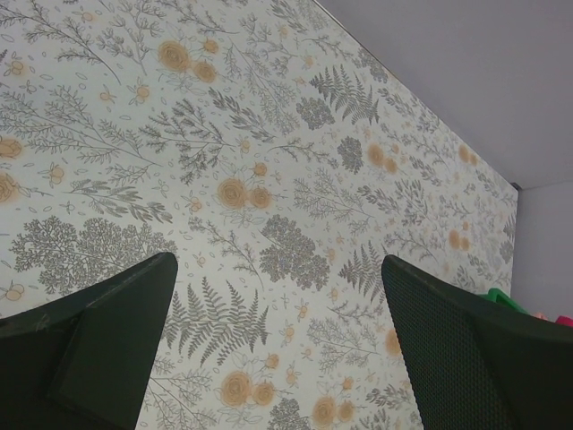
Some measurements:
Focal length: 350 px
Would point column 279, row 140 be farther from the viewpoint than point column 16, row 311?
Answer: Yes
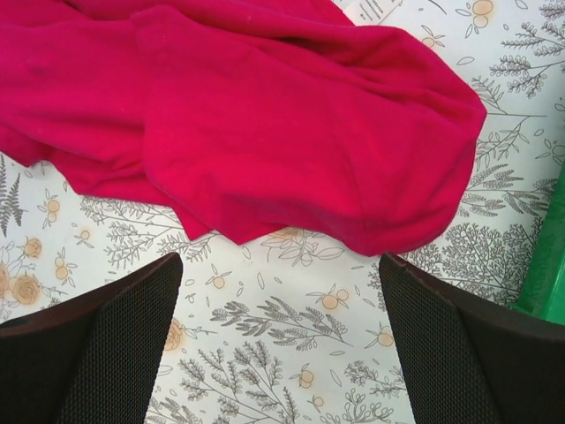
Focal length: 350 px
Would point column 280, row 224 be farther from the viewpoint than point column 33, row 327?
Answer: Yes
